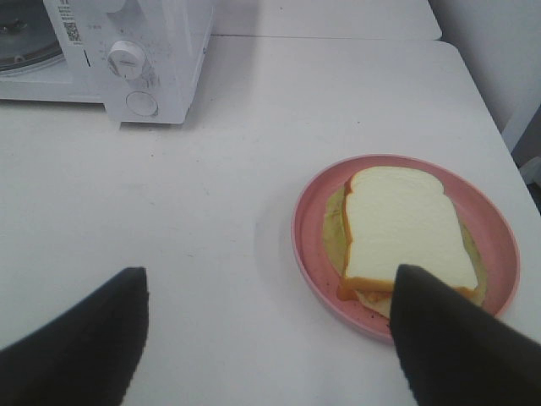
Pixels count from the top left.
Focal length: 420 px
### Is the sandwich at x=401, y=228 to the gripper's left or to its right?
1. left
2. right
2. right

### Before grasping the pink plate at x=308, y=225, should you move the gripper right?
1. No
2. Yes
2. Yes

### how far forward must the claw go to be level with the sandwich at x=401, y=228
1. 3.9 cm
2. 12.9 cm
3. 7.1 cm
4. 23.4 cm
4. 23.4 cm

